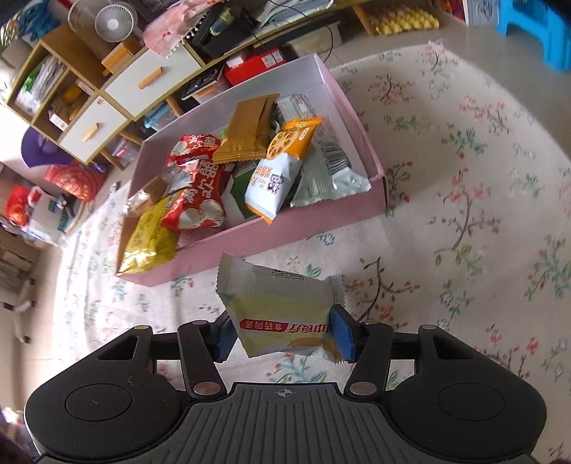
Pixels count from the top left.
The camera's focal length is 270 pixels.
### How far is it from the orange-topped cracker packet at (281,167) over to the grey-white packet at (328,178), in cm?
About 3.0 centimetres.

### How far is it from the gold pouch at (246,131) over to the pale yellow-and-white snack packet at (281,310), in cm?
About 13.8 centimetres.

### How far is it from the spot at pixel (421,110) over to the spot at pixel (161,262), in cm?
About 26.4 centimetres.

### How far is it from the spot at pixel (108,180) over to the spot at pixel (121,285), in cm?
About 126.1 centimetres.

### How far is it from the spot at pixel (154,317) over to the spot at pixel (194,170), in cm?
About 15.3 centimetres.

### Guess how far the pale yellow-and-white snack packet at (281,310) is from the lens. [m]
0.109 metres or so.

